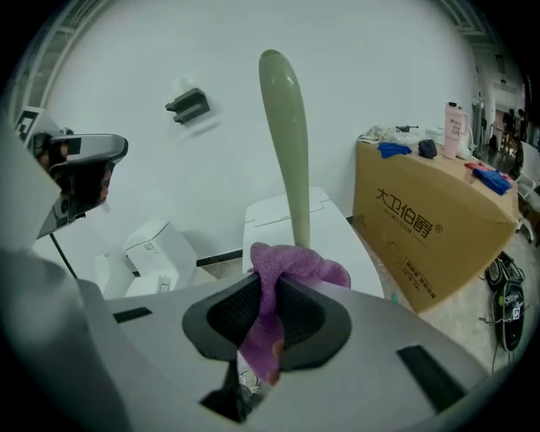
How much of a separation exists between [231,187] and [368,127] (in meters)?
0.85

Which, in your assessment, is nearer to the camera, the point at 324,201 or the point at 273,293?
the point at 273,293

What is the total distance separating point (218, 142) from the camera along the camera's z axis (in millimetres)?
528

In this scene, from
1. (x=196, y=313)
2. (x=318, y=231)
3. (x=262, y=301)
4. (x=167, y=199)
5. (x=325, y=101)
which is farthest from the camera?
(x=167, y=199)

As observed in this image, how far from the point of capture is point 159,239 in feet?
1.57

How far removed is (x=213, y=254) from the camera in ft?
2.99

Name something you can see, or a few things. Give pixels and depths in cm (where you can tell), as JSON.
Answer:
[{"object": "purple cloth", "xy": [295, 264], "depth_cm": 10.6}, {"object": "toilet brush", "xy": [286, 127]}]

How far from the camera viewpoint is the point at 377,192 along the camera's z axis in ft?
1.78

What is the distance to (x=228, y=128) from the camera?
1.648 ft

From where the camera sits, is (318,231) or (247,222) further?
(247,222)

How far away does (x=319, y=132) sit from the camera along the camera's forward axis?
0.55 m

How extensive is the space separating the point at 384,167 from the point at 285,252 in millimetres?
651

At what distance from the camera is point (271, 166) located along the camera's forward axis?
626 mm

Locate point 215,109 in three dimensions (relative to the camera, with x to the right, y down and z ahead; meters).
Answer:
(-0.245, -0.464, 0.444)

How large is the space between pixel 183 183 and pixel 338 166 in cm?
87.6

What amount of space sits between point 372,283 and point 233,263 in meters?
0.91

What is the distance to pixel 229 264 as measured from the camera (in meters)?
0.93

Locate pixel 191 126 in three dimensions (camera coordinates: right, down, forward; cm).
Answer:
(-36.5, -40.2, 46.6)
